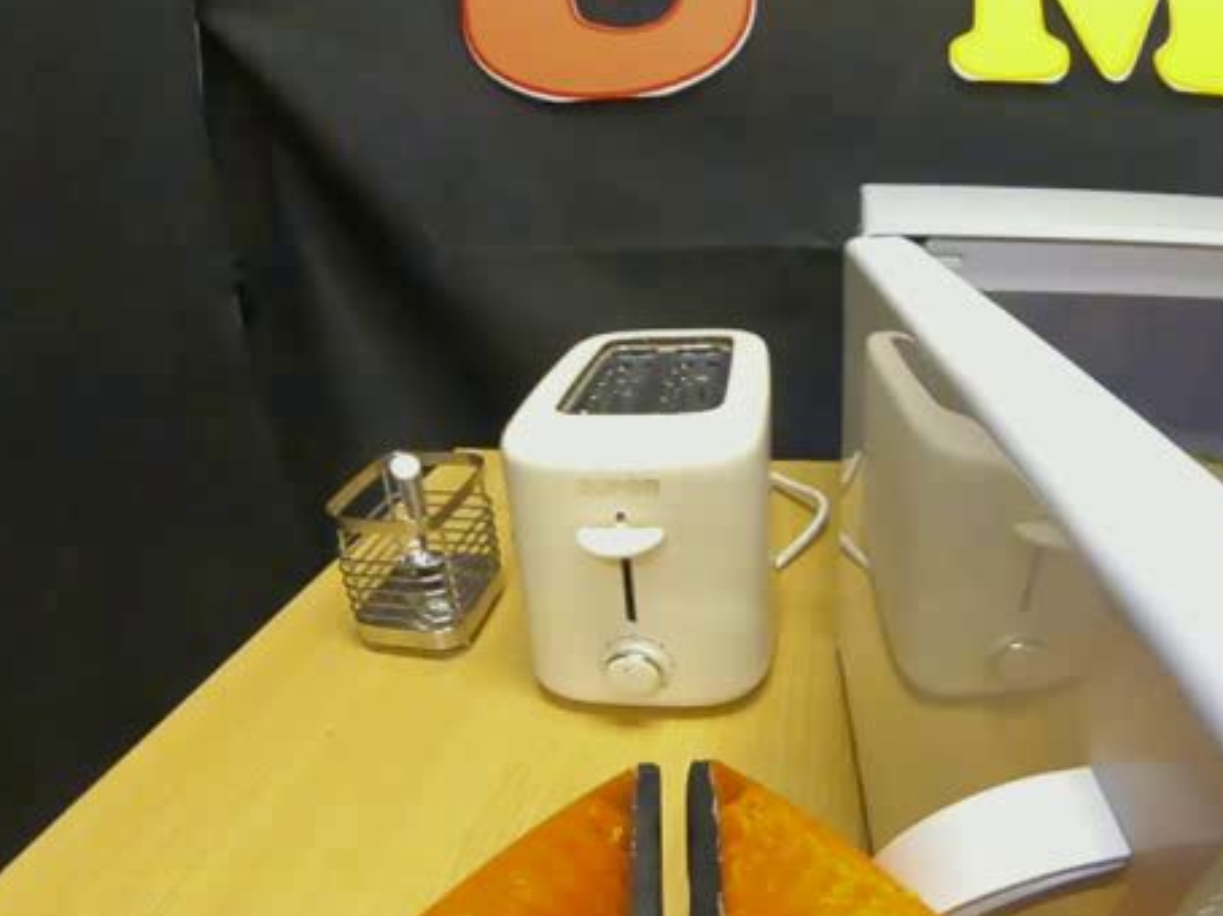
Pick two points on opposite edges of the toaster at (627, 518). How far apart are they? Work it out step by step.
Real size ≈ 11.2 cm
Edge pixels: (512, 521), (768, 515)
Apparent size = √((768 - 512)² + (521 - 515)²) = 256 px
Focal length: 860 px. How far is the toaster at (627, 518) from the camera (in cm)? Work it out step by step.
Distance = focal length · real size / apparent size = 860 · 11.2 / 256 = 37.6 cm
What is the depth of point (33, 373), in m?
0.553
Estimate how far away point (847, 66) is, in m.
0.678
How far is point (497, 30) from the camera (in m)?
0.677
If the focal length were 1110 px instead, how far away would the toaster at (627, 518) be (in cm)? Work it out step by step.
Distance = focal length · real size / apparent size = 1110 · 11.2 / 256 = 48.6 cm
